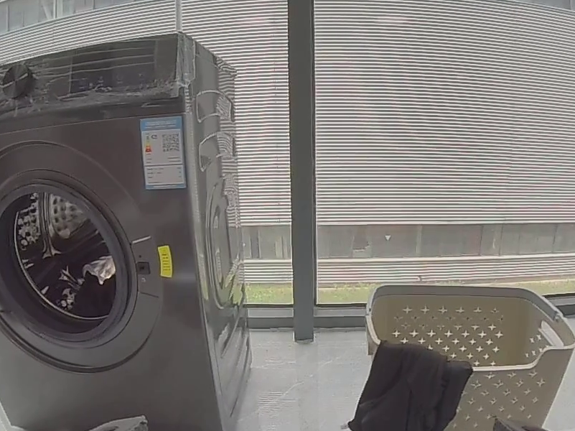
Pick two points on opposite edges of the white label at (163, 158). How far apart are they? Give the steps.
True size ≈ 11.0 cm
Opposite edges: (161, 117), (165, 188)
Apparent size = √((165 - 161)² + (188 - 117)²) = 71 px
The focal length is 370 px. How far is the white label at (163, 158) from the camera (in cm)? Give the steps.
Distance = focal length · true size / apparent size = 370 · 11.0 / 71 = 57.3 cm
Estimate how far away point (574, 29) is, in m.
1.044
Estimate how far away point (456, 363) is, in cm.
56.4
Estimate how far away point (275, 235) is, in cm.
125.2
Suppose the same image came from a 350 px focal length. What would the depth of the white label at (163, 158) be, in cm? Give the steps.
Distance = focal length · true size / apparent size = 350 · 11.0 / 71 = 54.2 cm
